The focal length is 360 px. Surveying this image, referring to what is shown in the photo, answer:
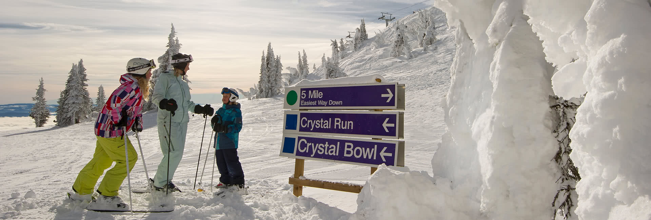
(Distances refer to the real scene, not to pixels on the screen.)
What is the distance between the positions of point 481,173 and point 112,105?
3952 mm

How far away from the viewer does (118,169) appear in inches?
169

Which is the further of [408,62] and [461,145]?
[408,62]

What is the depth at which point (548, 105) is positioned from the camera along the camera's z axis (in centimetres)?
244

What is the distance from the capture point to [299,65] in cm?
7169

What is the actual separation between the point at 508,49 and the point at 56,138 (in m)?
18.3

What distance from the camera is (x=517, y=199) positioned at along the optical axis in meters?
2.46

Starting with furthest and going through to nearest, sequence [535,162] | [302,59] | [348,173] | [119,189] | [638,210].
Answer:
[302,59] > [348,173] > [119,189] > [535,162] > [638,210]

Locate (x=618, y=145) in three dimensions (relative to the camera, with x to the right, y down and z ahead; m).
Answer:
(1.38, 0.16, 1.67)

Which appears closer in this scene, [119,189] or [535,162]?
[535,162]

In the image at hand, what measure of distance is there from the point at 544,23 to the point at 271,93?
43193 millimetres

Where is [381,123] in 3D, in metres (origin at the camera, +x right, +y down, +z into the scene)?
(0.70, 0.17, 4.47)

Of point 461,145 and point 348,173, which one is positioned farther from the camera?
point 348,173

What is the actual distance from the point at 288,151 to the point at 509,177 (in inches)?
127

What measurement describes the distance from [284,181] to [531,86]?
174 inches

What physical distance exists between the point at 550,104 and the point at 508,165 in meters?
0.51

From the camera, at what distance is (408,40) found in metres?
66.2

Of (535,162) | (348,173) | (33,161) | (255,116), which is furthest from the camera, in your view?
(255,116)

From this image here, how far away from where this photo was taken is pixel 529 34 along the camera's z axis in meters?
2.53

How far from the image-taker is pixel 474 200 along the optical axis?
9.32 feet

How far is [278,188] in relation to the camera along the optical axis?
5.58 metres

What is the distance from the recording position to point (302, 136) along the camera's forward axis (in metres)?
5.08

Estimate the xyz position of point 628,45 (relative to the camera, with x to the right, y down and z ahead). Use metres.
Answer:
(1.45, -0.31, 1.70)
